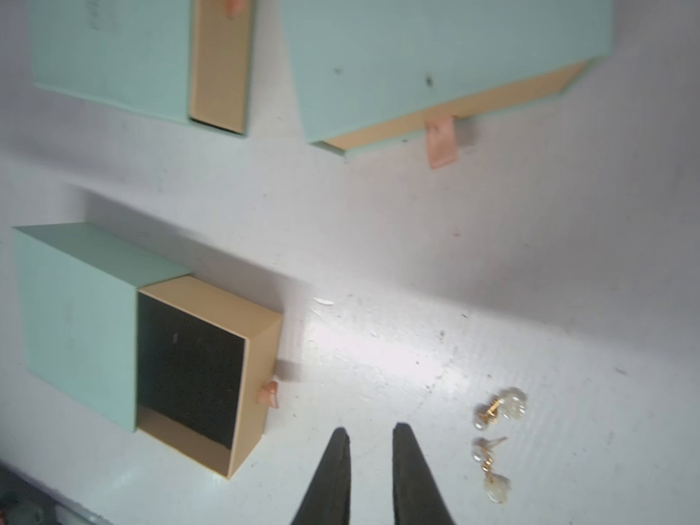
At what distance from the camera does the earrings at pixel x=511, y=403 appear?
0.139 m

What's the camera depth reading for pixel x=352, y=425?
0.164 m

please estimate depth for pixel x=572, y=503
0.139 m

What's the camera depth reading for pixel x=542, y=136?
0.117 m

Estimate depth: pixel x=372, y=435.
0.162 m

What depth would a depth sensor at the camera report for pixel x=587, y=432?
0.132 m

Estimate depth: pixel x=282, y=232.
0.154 m

